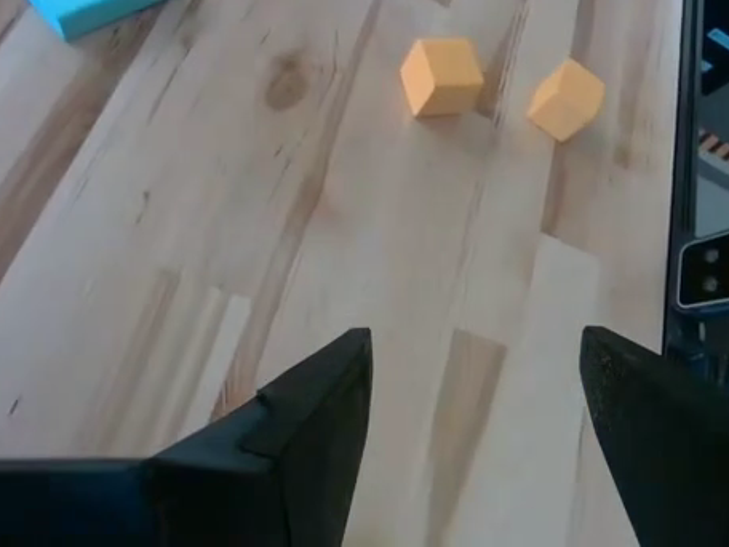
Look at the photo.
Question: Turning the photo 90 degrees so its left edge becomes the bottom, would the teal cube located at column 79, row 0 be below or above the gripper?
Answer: Below

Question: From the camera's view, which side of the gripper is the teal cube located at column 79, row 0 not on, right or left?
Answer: Right

